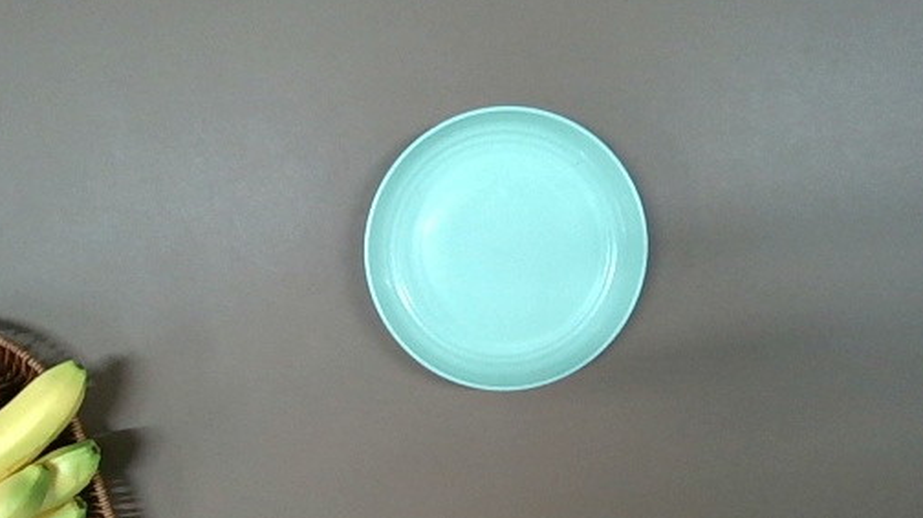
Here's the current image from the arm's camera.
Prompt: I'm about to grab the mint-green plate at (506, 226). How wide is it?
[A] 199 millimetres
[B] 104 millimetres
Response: [A] 199 millimetres

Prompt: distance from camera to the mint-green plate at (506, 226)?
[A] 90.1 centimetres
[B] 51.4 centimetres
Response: [B] 51.4 centimetres

